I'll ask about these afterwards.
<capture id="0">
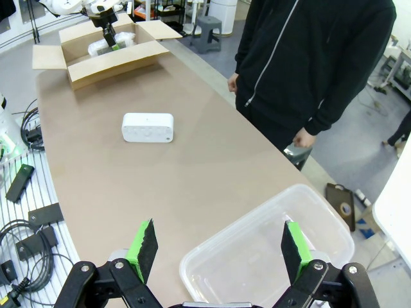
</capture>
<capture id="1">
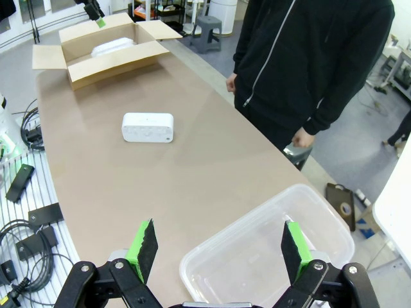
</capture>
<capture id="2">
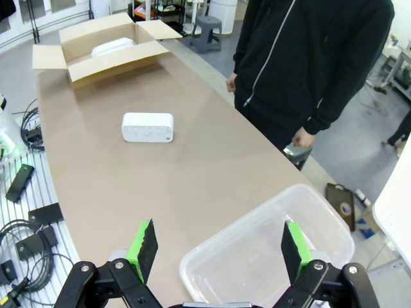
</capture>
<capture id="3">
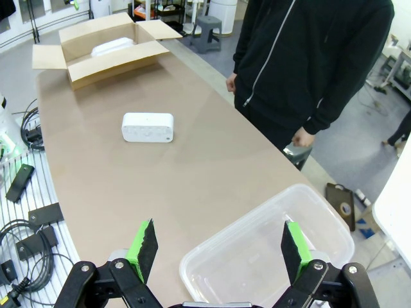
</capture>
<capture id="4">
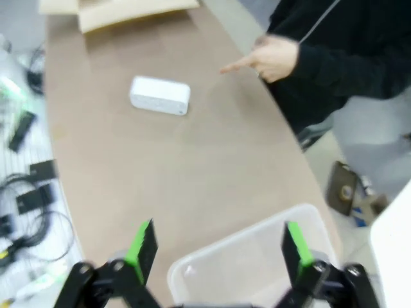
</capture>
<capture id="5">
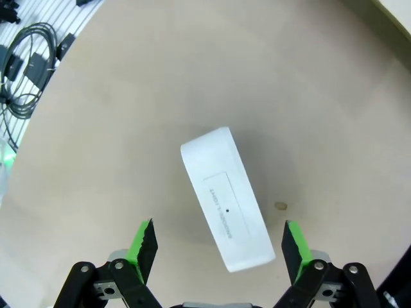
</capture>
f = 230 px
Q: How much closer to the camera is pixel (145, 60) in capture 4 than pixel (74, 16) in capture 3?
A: 247.2 centimetres
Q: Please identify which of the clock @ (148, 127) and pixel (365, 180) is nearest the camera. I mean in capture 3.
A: the clock @ (148, 127)
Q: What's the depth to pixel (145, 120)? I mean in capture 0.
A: 58.1 centimetres
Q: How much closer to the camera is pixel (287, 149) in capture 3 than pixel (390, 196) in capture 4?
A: 37.7 centimetres
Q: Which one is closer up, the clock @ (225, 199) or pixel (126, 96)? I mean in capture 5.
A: the clock @ (225, 199)
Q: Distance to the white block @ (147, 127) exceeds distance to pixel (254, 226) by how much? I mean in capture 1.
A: 10.1 centimetres
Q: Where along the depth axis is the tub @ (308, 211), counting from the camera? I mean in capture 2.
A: 48.7 centimetres
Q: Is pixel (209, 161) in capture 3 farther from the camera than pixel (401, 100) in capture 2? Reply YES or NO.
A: NO
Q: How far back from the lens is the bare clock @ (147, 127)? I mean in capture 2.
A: 58.1 centimetres
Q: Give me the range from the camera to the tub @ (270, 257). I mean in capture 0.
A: 47.6 centimetres
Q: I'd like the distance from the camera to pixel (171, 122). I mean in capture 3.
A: 59.1 centimetres
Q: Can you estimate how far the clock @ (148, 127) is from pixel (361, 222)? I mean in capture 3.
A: 175.0 centimetres
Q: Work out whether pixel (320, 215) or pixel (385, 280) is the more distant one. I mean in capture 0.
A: pixel (385, 280)
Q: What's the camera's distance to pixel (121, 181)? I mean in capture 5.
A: 27.6 centimetres
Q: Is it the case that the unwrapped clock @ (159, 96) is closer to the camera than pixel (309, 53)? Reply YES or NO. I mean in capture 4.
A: NO
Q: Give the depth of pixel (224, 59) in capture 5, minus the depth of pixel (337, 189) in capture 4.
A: -134.2 centimetres
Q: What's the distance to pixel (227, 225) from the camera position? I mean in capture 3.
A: 51.5 centimetres
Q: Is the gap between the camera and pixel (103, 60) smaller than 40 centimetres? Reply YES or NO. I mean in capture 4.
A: NO
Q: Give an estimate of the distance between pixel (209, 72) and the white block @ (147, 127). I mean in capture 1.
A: 205.6 centimetres
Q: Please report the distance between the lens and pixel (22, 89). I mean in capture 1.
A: 195.8 centimetres
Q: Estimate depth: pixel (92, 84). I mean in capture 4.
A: 55.9 centimetres
